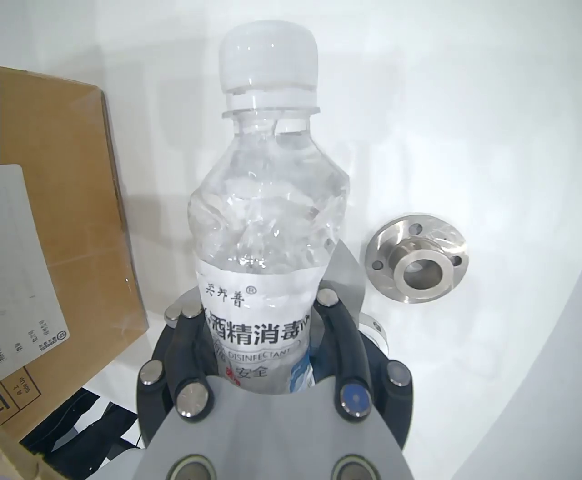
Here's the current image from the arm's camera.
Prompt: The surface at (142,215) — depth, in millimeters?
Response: 190 mm

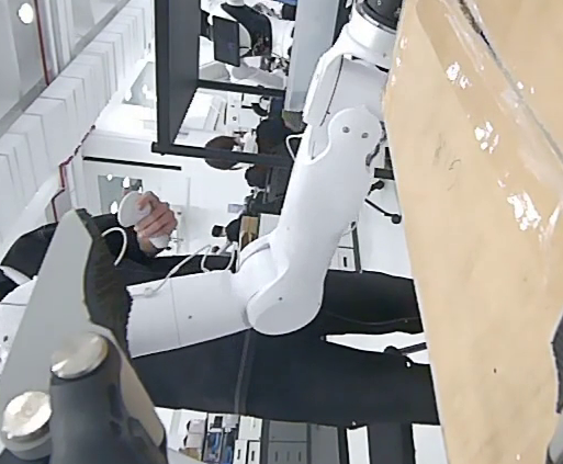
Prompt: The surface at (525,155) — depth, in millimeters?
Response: 157 mm

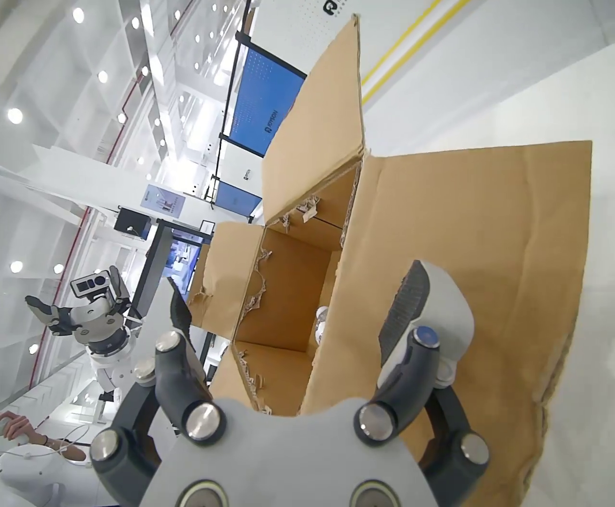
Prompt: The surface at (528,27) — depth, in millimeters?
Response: 788 mm

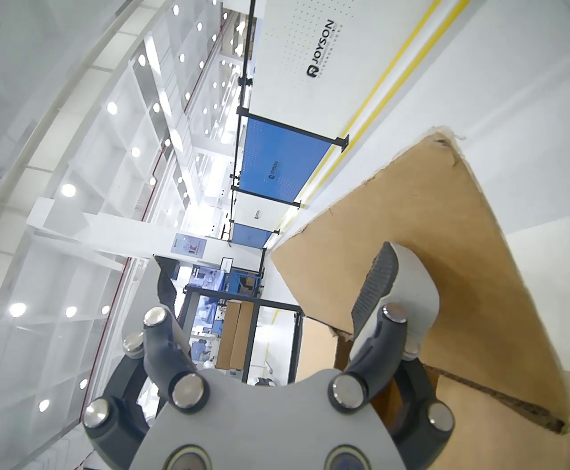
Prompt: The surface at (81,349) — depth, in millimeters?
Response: 3918 mm

